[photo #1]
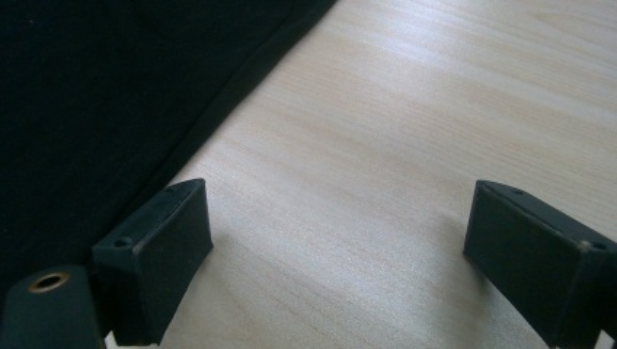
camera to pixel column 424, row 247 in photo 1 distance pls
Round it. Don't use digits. Eleven centimetres.
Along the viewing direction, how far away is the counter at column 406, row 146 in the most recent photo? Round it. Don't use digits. Thirteen centimetres.
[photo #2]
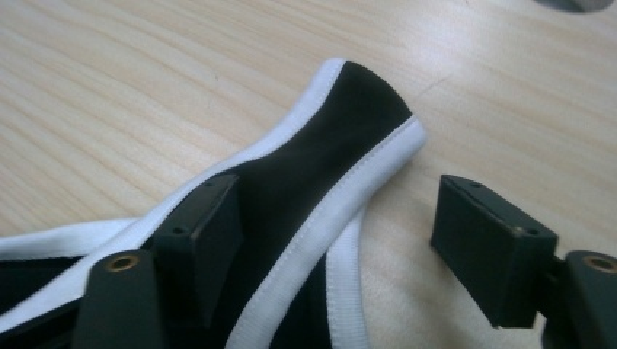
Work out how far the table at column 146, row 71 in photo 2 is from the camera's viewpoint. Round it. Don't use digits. Fifteen centimetres.
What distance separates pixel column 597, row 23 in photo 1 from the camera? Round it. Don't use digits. Seventeen centimetres.
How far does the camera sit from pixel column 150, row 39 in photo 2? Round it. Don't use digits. Sixteen centimetres.
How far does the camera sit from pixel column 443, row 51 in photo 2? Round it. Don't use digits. Fifteen centimetres.
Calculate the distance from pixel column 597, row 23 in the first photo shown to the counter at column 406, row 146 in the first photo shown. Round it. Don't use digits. Fourteen centimetres.
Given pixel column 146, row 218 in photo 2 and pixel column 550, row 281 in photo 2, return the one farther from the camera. Pixel column 146, row 218 in photo 2.
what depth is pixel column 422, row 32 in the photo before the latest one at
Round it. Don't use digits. Sixteen centimetres.
